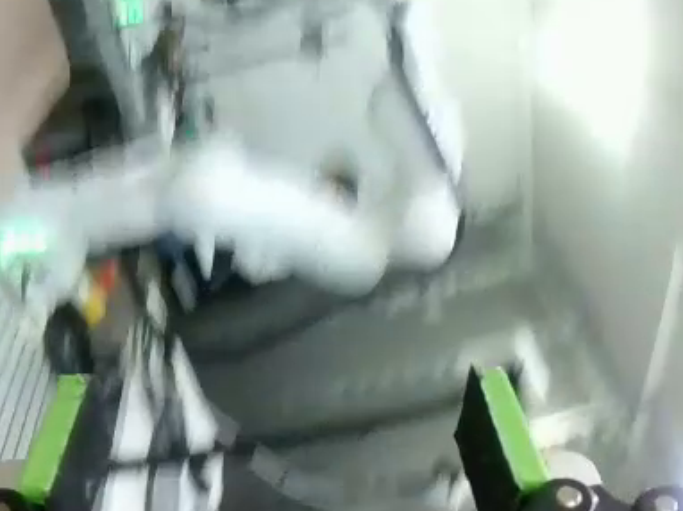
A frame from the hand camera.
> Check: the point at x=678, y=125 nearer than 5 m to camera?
Yes.
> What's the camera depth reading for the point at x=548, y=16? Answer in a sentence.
It's roughly 3.30 m from the lens.
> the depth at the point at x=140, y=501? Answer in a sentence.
I'd say 1.03 m.
